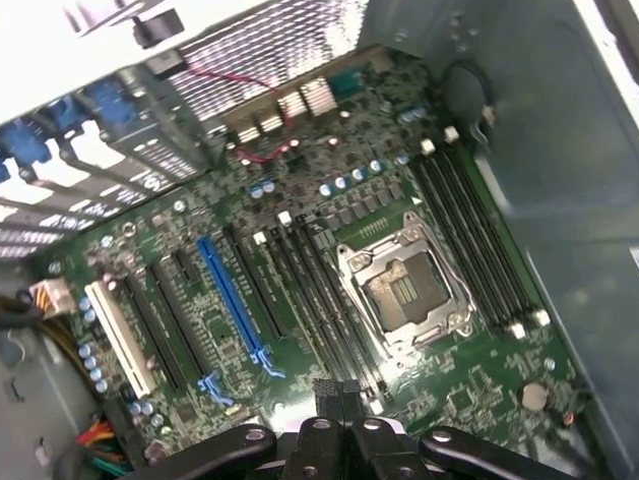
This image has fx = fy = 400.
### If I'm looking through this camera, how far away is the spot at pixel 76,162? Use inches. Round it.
7 inches

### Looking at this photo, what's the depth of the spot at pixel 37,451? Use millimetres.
222 millimetres

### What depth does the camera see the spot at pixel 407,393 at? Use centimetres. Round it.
29 centimetres

